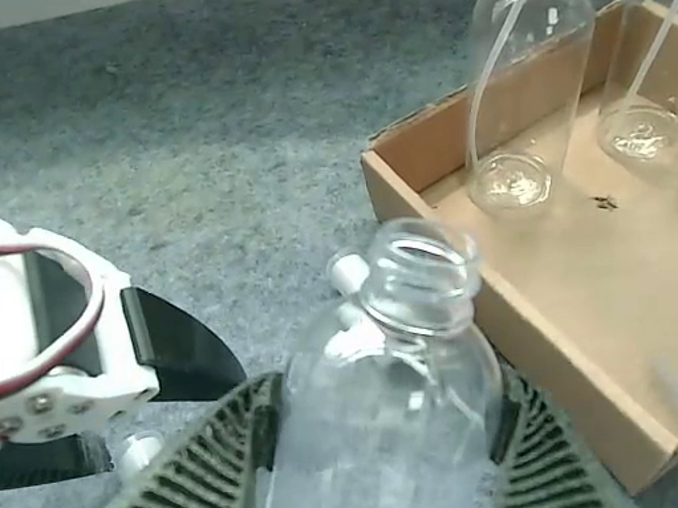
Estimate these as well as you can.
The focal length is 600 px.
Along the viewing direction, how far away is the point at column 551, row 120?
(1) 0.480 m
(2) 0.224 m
2
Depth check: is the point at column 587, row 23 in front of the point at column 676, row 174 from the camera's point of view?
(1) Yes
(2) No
1
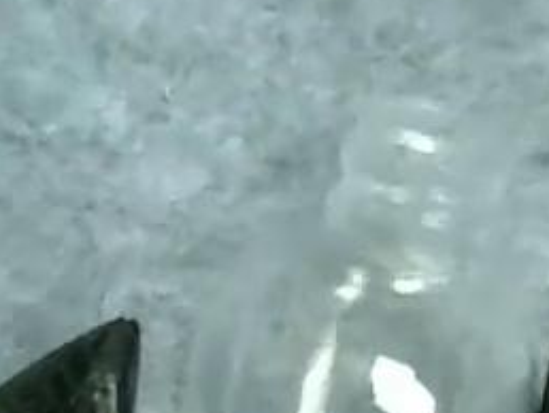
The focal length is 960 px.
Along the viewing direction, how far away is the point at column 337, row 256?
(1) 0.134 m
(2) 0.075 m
1
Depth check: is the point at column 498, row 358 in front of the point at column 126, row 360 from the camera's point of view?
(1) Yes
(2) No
2
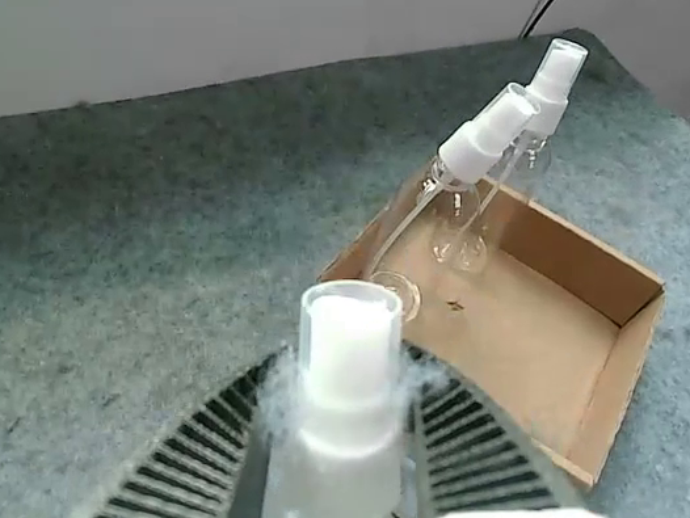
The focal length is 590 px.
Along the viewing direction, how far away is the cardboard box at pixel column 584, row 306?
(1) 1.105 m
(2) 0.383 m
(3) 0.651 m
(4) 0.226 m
2
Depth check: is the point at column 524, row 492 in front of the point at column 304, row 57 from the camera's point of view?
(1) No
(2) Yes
2
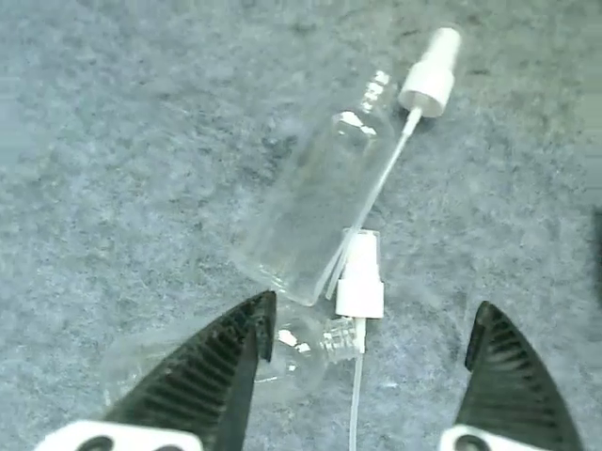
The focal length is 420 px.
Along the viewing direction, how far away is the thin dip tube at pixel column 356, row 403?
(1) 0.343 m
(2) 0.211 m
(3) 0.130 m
2
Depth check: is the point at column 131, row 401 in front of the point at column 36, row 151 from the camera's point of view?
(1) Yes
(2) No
1
